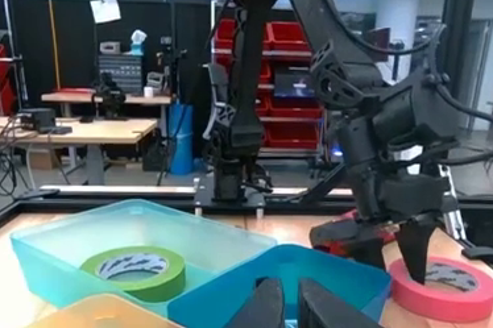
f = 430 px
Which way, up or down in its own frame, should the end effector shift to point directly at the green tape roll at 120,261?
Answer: Down
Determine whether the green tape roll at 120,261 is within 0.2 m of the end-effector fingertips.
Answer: No
